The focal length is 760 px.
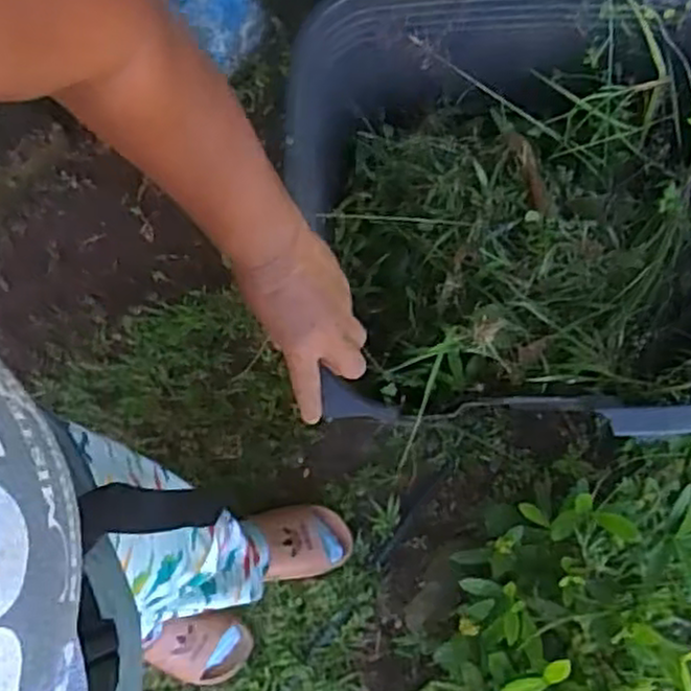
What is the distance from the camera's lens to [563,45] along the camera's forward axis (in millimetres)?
724

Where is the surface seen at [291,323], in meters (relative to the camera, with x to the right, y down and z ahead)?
(-0.039, -0.016, 0.547)

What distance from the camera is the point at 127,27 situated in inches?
11.92

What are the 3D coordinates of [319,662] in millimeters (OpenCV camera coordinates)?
(-37, 465, 1130)

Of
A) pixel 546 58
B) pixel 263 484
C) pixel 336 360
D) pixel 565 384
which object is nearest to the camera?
pixel 336 360

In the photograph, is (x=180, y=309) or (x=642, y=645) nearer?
(x=642, y=645)

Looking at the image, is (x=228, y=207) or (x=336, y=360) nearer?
(x=228, y=207)

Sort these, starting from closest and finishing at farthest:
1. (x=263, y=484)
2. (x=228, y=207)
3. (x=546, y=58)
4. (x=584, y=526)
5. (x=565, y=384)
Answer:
(x=228, y=207)
(x=565, y=384)
(x=546, y=58)
(x=584, y=526)
(x=263, y=484)

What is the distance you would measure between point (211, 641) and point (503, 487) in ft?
1.632

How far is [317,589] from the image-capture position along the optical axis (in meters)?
1.171

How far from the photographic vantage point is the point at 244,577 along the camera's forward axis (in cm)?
106.2

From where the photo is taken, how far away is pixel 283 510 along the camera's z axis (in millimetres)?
1184

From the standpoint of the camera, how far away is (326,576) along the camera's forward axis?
1.176 meters

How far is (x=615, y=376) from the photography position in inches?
26.42

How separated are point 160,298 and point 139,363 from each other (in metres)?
0.117

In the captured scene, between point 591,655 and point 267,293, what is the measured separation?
23.07 inches

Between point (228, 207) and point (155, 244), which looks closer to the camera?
point (228, 207)

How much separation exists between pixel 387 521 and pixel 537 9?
788 mm

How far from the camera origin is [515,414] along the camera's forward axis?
122.2cm

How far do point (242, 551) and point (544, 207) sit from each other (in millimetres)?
633

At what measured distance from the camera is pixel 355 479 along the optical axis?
1.218 m

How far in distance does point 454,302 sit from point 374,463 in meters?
0.499

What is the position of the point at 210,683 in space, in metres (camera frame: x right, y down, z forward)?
(-0.195, 0.492, 1.132)
